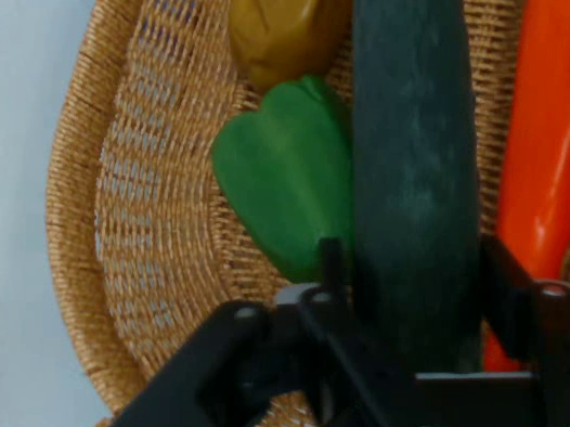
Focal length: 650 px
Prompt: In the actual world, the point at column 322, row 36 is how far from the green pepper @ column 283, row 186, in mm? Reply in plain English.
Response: roughly 79 mm

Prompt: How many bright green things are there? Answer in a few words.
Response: Just one.

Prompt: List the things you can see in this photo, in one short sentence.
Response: There is a woven basket holding a green pepper, a yellow pepper, a dark green cucumber and a long orange-red vegetable, with a black gripper in front.

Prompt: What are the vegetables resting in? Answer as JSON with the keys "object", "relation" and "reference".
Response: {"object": "vegetables", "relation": "in", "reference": "woven basket"}

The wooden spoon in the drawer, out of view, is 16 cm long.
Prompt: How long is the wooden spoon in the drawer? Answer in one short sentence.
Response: The wooden spoon is 16 cm long.

